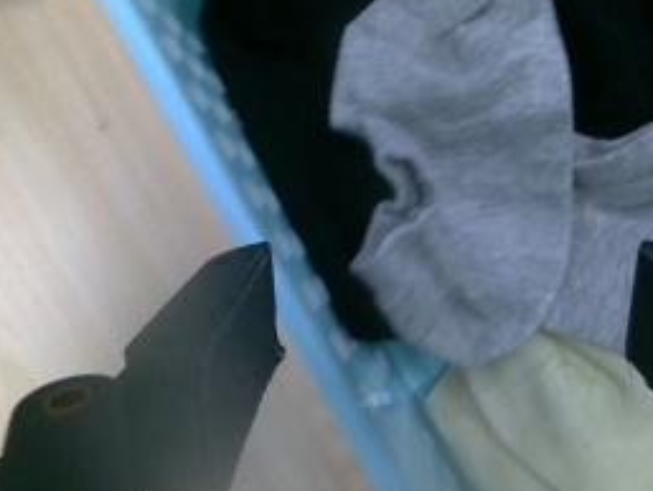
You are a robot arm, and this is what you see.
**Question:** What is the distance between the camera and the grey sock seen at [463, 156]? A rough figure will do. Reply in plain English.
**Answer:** Looks like 18 cm.

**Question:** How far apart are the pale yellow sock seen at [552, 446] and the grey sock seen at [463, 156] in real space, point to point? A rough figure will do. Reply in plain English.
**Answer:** That's roughly 10 cm.

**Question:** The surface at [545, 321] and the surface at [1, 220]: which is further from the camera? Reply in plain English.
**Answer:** It's the surface at [1, 220].

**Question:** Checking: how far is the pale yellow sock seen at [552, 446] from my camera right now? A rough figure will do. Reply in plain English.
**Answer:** About 18 cm from the camera.

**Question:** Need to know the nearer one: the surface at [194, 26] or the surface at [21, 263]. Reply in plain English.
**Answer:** Should be the surface at [194, 26].

